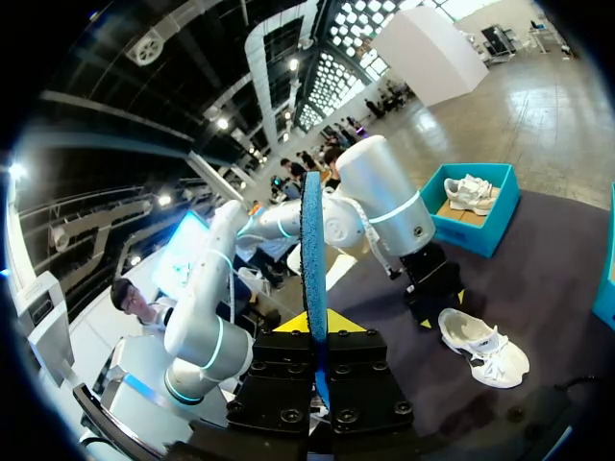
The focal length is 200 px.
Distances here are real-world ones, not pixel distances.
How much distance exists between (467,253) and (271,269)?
383.3cm

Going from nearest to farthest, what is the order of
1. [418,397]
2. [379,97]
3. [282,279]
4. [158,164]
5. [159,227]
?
[418,397], [282,279], [158,164], [159,227], [379,97]

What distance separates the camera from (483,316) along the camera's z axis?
37.2 cm

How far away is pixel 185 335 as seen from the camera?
271mm

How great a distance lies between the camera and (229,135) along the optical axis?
21.510 feet

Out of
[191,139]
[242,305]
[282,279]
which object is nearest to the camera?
[242,305]

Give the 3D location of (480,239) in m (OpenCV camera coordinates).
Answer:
(0.453, 0.010, 0.443)

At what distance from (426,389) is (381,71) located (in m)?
7.930

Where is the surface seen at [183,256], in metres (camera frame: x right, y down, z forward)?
(-1.446, 0.217, 1.761)

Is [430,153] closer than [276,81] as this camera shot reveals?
Yes

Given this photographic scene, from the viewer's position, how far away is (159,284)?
175.3 cm

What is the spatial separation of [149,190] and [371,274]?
271.36 inches

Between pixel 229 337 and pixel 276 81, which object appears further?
pixel 276 81

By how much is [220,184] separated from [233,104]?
9.398 feet

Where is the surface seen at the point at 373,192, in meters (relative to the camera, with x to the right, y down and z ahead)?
(0.076, -0.064, 0.284)

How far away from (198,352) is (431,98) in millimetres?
6798

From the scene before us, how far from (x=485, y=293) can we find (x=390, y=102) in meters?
7.768

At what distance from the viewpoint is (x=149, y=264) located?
2653 millimetres

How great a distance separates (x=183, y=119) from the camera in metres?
4.124

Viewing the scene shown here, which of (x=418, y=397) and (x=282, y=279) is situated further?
(x=282, y=279)

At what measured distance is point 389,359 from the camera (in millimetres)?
512

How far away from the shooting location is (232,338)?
12.94 inches

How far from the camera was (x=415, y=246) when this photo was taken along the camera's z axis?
29.3cm
